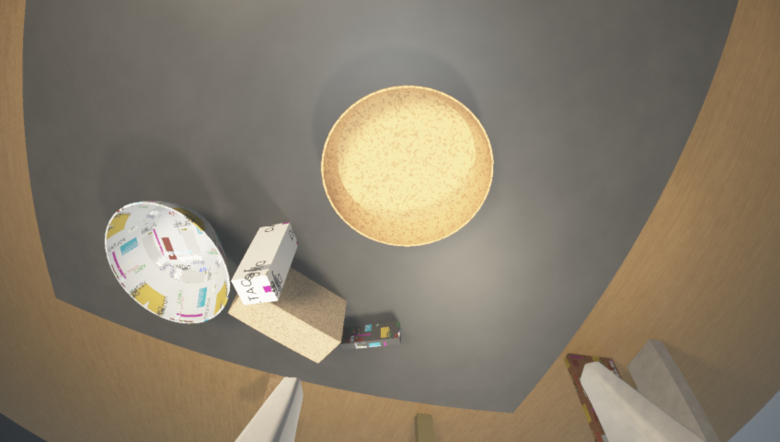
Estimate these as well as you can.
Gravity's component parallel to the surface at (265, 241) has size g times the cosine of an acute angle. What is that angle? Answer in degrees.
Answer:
0
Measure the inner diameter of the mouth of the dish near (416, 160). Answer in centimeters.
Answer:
15
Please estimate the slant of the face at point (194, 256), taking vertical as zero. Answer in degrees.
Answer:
90
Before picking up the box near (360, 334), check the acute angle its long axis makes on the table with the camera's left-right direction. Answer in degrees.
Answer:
9
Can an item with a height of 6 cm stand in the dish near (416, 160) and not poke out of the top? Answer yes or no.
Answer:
no
